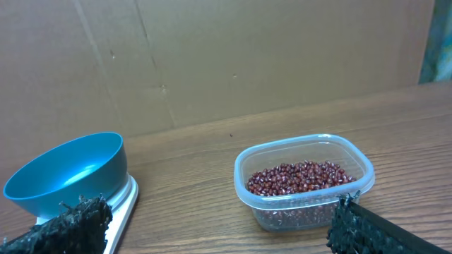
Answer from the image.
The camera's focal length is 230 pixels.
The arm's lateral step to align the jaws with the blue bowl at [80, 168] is 26.8 centimetres to the left.
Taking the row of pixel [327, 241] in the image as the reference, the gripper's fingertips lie above it.
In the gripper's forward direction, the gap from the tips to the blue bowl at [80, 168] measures 27.7 centimetres.
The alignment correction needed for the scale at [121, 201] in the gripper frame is 16.2 centimetres to the left and 18.6 centimetres down.
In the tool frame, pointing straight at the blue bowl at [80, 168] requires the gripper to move down.
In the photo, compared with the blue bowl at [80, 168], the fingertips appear lower.
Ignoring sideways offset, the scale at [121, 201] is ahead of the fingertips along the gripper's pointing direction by 20.3 centimetres.
